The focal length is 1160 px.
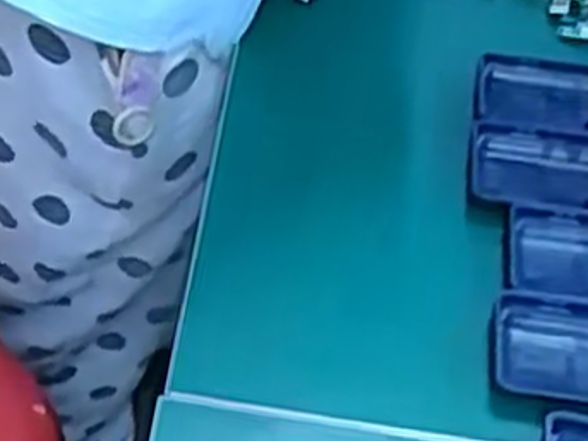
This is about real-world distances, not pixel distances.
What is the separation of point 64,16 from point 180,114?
11.6cm

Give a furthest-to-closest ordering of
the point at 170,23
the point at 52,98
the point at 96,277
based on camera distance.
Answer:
the point at 96,277 > the point at 52,98 > the point at 170,23

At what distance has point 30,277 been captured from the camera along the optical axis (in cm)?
79.6

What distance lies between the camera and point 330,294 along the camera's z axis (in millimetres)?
614

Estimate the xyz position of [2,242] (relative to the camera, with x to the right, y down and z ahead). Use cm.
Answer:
(-19.9, 1.5, 77.8)

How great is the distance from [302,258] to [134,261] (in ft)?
0.660

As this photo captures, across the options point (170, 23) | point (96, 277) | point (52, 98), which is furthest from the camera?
point (96, 277)

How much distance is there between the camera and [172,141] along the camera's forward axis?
0.639 m

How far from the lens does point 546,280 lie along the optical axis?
48.6 centimetres

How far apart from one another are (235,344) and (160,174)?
10.9cm

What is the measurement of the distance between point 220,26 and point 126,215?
0.172 metres

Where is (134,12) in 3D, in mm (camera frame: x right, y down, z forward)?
(-76, -98, 542)

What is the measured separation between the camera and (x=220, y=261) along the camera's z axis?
2.060 ft

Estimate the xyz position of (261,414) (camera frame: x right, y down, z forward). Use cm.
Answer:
(-1.3, 7.4, 44.4)

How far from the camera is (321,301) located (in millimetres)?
616

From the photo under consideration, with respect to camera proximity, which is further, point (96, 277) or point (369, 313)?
point (96, 277)

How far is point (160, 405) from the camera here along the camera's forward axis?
1.452 ft

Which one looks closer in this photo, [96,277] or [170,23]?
[170,23]

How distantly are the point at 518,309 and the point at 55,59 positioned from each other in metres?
0.277

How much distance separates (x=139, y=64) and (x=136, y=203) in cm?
13.7

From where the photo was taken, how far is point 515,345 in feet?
1.537

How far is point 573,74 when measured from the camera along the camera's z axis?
22.26 inches
